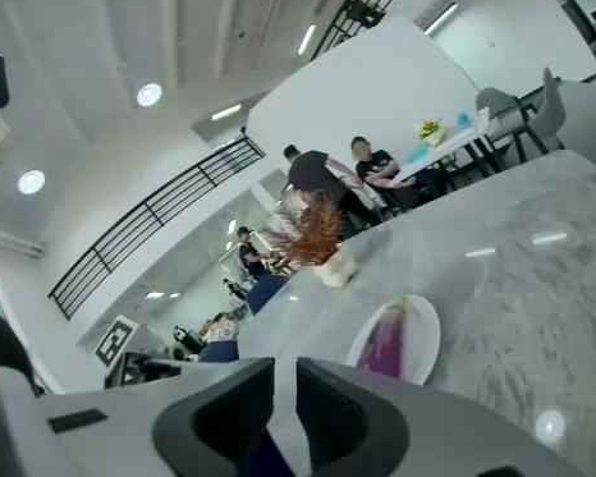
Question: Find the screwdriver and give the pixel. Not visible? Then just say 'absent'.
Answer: absent

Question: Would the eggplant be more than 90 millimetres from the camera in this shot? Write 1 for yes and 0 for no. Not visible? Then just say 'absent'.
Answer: 1

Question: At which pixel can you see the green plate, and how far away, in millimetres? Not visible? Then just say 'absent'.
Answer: absent

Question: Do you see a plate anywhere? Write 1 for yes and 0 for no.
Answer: 1

